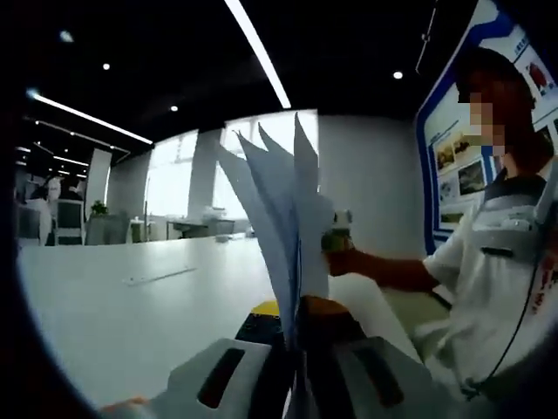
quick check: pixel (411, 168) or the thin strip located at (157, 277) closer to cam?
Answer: the thin strip located at (157, 277)
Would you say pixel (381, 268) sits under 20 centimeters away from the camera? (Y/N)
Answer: N
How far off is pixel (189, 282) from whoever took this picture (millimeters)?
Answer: 401 millimeters
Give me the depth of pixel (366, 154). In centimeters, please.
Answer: 247.0 centimeters
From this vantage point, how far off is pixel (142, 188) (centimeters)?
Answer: 348.4 centimeters
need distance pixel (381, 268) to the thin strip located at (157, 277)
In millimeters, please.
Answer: 599 millimeters
